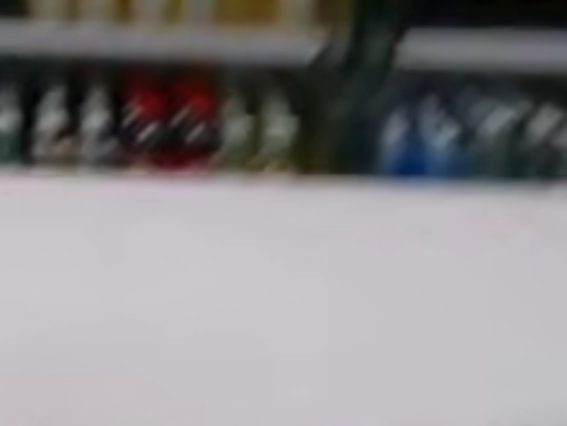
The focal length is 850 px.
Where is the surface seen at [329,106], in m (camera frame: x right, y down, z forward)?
(0.064, -0.157, 1.293)

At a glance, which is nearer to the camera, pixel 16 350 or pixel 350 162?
pixel 16 350

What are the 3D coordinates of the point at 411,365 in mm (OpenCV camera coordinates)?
(61, 75, 425)

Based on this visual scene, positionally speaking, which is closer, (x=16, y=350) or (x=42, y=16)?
(x=16, y=350)

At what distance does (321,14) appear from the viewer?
128.5 centimetres

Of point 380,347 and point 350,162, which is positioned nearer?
point 380,347

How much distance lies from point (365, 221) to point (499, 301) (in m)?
0.105

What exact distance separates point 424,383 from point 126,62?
3.635ft

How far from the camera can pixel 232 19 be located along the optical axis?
50.23 inches

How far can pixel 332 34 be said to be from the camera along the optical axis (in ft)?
4.155

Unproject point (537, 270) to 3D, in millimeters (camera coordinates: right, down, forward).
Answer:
(149, 35, 530)

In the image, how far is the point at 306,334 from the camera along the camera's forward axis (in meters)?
0.437

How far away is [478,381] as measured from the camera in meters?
0.422

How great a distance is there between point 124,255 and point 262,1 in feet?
2.837

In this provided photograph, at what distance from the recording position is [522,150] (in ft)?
4.727

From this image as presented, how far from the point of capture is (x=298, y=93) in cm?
143.0

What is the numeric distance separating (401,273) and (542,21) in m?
0.994

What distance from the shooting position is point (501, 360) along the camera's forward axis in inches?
17.34

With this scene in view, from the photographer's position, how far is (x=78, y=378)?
376mm

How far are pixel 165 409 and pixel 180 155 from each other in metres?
0.985

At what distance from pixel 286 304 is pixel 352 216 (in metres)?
0.123
